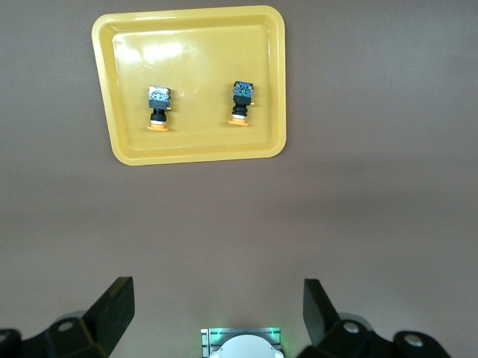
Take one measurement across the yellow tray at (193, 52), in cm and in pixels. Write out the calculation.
Actual size ≈ 33.3 cm
Edges: (102, 90), (284, 80)
Size in pixels = √((284 − 102)² + (90 − 80)²) = 182 px
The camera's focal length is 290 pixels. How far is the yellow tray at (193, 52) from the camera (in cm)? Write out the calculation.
Distance from the camera = focal length × actual size ÷ size in pixels = 290 × 33.3 ÷ 182 = 53.1 cm
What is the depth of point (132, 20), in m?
0.494
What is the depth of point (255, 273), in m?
0.668
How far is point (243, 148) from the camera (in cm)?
57.7
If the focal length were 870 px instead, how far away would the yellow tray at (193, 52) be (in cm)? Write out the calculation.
Distance from the camera = focal length × actual size ÷ size in pixels = 870 × 33.3 ÷ 182 = 159.2 cm
